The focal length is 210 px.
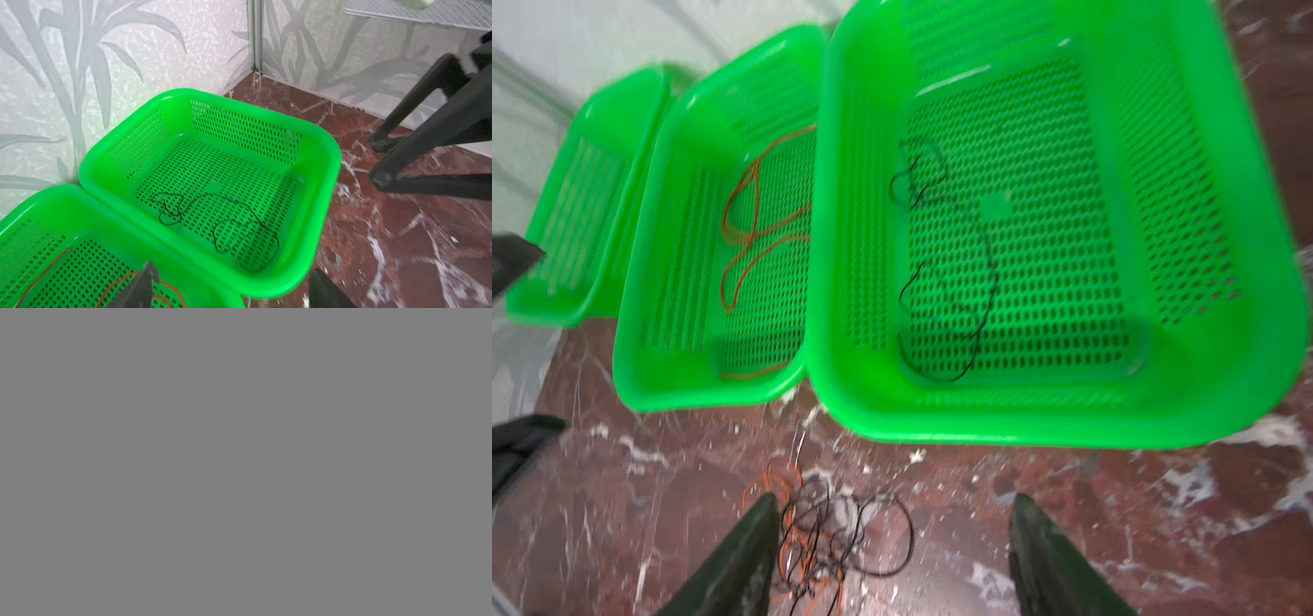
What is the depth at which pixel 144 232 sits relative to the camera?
25.5cm

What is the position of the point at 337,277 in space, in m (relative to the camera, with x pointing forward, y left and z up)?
(0.312, -0.129, -0.166)

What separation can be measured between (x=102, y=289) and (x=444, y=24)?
623 millimetres

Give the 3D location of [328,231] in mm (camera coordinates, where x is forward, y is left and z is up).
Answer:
(352, -132, -119)

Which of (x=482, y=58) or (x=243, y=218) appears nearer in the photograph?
(x=482, y=58)

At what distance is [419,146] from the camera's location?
0.418 feet

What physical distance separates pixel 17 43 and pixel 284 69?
0.60 metres

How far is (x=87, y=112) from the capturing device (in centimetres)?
36.8

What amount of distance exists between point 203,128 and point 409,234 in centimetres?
40.9

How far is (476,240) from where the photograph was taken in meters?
0.34

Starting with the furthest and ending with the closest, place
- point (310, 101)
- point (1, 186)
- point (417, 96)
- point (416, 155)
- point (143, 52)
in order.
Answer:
point (310, 101), point (143, 52), point (1, 186), point (417, 96), point (416, 155)

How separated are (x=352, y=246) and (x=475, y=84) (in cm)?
28.5

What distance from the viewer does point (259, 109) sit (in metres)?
0.40

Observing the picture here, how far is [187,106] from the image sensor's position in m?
0.46

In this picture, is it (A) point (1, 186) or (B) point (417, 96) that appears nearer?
(B) point (417, 96)

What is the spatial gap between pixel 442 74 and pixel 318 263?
262mm

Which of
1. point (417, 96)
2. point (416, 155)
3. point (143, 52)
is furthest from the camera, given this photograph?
point (143, 52)

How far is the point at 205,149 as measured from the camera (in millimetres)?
463

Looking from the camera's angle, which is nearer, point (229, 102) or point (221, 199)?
point (221, 199)

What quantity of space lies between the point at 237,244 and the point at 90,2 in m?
0.42

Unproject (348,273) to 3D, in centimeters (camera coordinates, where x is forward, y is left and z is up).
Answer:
(31.5, -14.6, -16.2)

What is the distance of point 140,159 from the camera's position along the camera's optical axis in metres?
0.42

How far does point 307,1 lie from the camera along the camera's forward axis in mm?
525
